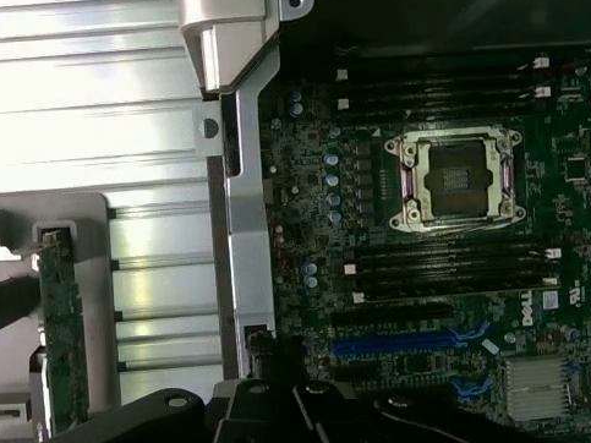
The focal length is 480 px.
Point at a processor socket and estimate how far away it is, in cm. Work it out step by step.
Position in the image: (455, 170)
Edge pixels: (400, 182), (512, 175)
Size in pixels = √((512 - 400)² + (182 - 175)²) = 112 px
Real size ≈ 8.4 cm
Depth = focal length · real size / size in pixels = 480 · 8.4 / 112 = 36.0 cm
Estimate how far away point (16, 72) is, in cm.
36.4
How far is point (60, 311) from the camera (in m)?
0.310
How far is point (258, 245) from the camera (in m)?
0.203
